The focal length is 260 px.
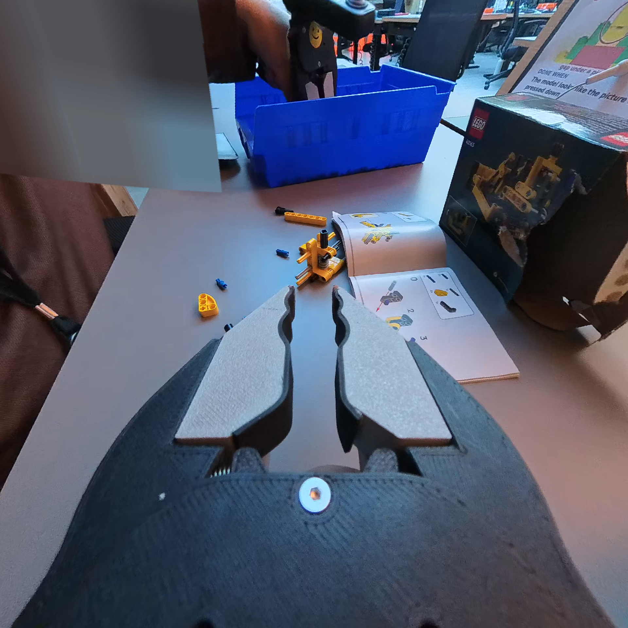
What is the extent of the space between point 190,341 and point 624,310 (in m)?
0.315

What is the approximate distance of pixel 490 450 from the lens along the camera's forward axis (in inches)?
2.43

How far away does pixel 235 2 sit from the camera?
0.345 meters

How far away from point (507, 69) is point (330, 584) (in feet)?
19.748

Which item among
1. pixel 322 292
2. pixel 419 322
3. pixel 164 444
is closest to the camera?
pixel 164 444

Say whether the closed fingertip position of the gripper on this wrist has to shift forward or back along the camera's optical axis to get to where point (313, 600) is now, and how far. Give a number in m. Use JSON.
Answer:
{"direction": "back", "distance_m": 0.114}

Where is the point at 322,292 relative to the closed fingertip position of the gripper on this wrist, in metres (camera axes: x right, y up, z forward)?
(0.009, 0.006, 0.099)

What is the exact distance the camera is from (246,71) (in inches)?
15.92

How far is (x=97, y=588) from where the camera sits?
1.54 inches

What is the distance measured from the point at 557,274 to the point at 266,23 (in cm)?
45.9

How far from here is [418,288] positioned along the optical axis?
24.4 centimetres

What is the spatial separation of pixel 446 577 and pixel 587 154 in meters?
0.224

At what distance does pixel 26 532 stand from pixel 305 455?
0.495 ft

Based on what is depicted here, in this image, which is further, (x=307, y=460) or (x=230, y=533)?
(x=307, y=460)

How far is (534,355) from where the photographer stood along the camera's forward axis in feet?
0.653

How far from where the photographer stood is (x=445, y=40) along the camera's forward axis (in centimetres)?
114.6

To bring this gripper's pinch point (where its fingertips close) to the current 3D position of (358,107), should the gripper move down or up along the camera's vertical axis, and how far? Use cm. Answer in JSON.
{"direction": "up", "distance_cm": 25.5}

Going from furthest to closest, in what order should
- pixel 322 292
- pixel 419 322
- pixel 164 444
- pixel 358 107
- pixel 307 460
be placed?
pixel 358 107 → pixel 322 292 → pixel 419 322 → pixel 307 460 → pixel 164 444

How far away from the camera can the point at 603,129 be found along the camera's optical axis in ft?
0.516

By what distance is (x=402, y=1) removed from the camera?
3741 millimetres

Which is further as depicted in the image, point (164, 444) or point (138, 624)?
point (164, 444)

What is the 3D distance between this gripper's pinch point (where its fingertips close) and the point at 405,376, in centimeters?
8.4

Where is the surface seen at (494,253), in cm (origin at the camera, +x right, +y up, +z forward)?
(16.5, 5.5, 24.0)

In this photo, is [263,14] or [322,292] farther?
[263,14]

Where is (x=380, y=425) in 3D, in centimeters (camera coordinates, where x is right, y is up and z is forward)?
(1.7, -2.8, 6.6)

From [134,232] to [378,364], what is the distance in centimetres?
36.5

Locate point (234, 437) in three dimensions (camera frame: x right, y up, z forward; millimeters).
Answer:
(-19, -30, 64)
